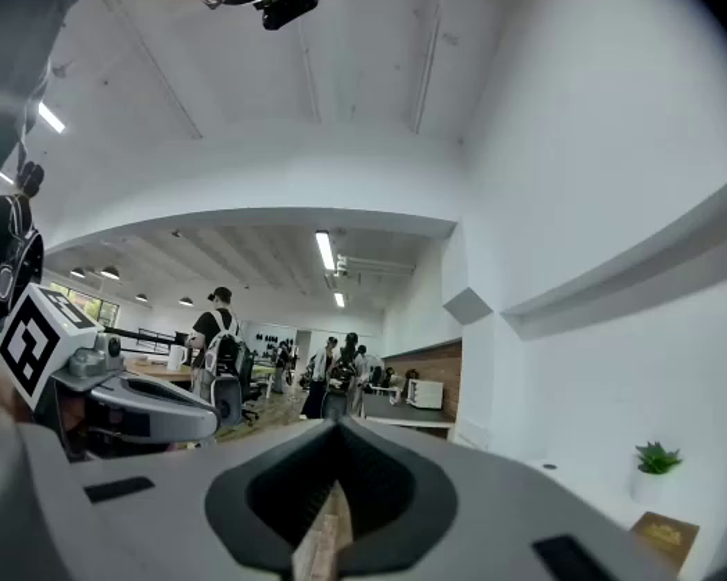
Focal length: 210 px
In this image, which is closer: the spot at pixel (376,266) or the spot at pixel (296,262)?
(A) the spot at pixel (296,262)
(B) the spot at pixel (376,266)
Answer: B
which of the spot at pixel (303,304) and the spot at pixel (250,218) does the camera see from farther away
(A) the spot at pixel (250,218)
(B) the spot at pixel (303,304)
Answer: B
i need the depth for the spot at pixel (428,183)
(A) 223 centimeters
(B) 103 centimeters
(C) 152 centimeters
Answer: C
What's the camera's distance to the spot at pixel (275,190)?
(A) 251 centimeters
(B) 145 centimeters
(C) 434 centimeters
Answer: B
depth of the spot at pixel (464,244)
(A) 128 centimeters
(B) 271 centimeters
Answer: A
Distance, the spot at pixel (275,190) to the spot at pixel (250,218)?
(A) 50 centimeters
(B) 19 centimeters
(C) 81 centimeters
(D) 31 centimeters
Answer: D
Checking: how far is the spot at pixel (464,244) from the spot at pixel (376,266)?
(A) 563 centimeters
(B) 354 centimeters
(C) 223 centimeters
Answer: C
